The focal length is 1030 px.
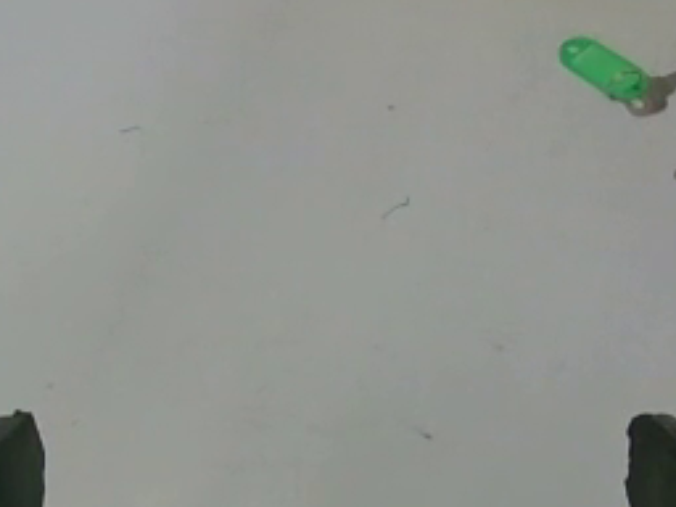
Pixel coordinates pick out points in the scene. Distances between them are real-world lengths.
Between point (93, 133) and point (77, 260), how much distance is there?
7.2 centimetres

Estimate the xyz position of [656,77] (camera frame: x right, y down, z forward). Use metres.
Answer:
(0.154, -0.085, 0.504)

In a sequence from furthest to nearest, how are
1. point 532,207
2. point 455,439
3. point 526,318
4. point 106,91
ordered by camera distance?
point 106,91, point 532,207, point 526,318, point 455,439

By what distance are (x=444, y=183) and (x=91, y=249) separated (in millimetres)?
164

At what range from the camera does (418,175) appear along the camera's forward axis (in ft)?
1.58

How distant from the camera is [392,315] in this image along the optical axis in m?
0.44

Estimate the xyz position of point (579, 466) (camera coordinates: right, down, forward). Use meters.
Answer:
(0.096, 0.085, 0.404)

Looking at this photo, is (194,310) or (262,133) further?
(262,133)

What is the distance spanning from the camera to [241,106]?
506 mm

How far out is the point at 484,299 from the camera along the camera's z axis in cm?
44.5

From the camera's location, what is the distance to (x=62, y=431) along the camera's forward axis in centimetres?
42.0

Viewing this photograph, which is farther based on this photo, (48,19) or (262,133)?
(48,19)

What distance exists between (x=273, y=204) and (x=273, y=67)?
83 millimetres

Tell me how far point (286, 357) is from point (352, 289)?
0.04m

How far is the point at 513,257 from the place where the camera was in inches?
17.92

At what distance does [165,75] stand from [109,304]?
0.428 ft

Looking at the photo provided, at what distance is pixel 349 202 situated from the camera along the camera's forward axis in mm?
474

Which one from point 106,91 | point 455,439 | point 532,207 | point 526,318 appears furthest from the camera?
point 106,91

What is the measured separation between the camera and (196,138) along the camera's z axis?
497 millimetres

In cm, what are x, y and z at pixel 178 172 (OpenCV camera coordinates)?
(-7.5, -3.7, 48.7)

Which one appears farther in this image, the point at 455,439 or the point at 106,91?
the point at 106,91

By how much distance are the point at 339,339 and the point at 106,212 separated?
0.414 ft

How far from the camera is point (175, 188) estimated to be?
0.48 metres
